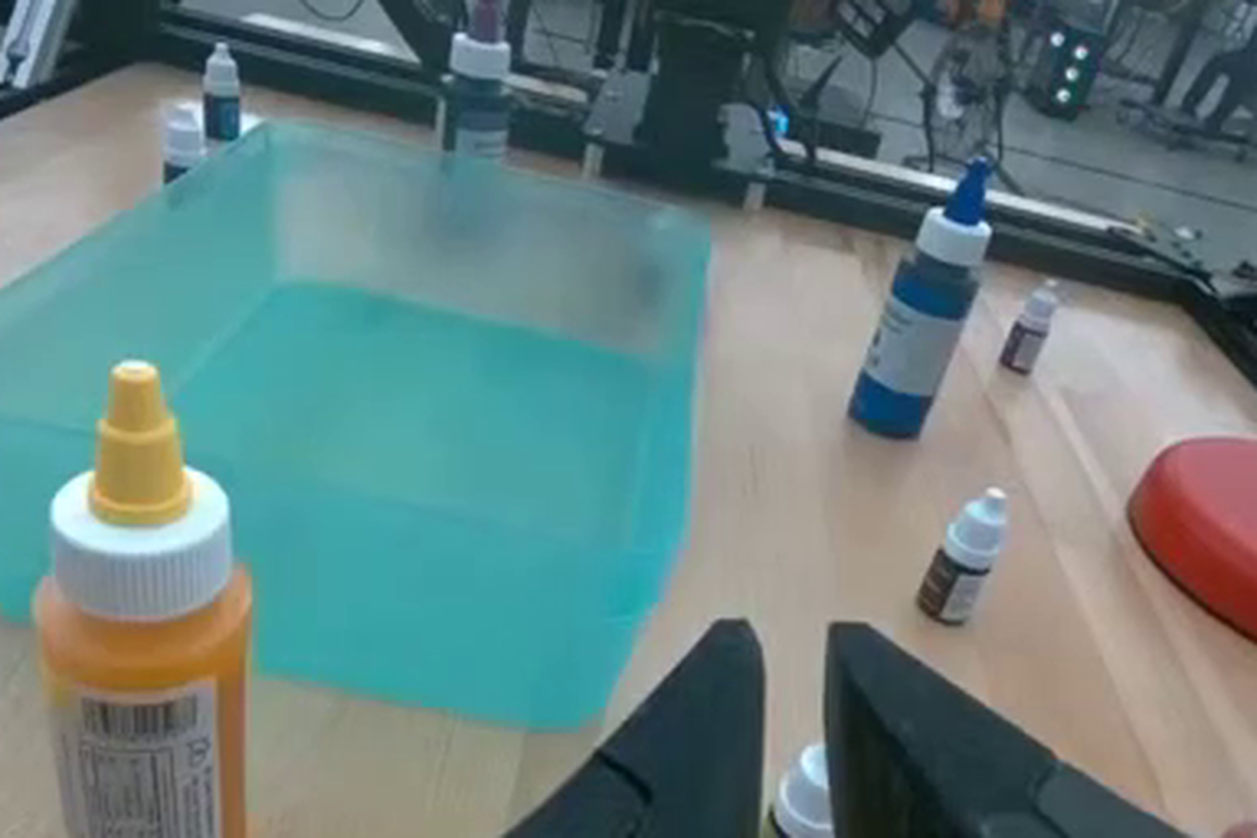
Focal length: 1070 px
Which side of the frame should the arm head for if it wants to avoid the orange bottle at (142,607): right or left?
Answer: right
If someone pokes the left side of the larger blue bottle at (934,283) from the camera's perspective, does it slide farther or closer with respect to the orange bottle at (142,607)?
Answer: farther
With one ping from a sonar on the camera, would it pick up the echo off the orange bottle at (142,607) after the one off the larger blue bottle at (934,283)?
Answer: no
